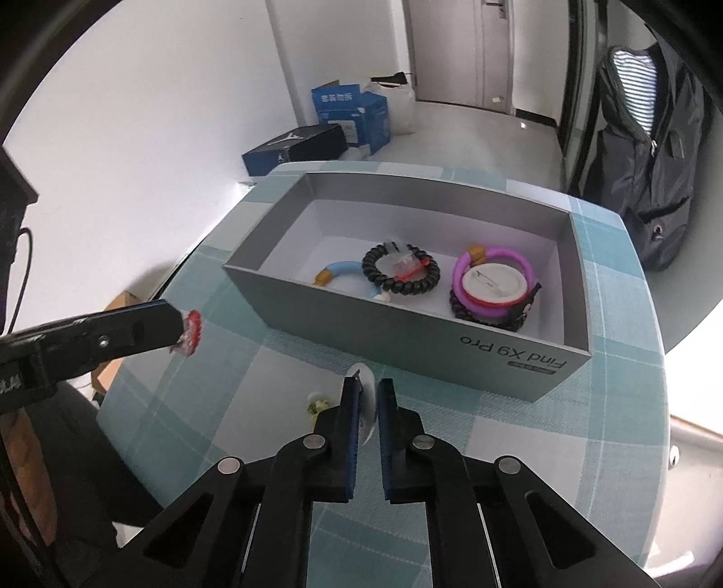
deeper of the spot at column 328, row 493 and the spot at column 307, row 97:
The spot at column 307, row 97
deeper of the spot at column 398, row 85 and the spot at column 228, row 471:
The spot at column 398, row 85
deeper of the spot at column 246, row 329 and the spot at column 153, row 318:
The spot at column 246, row 329
